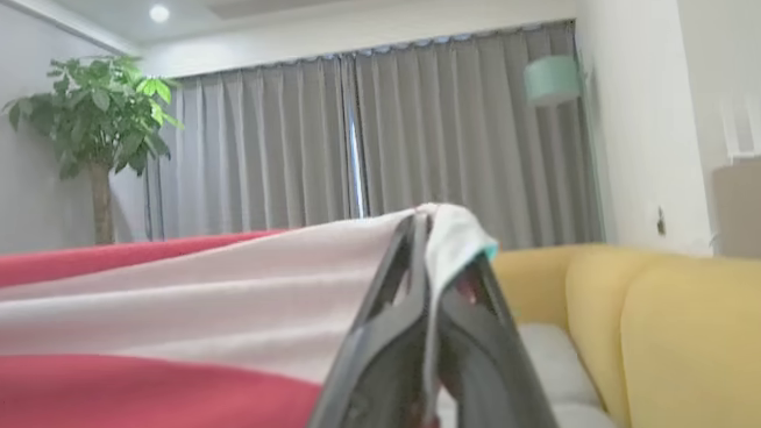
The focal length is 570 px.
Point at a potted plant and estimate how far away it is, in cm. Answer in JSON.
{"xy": [99, 118], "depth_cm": 298.6}
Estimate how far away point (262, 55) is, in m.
3.83
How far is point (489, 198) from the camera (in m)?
3.60
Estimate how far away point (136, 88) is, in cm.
315.9
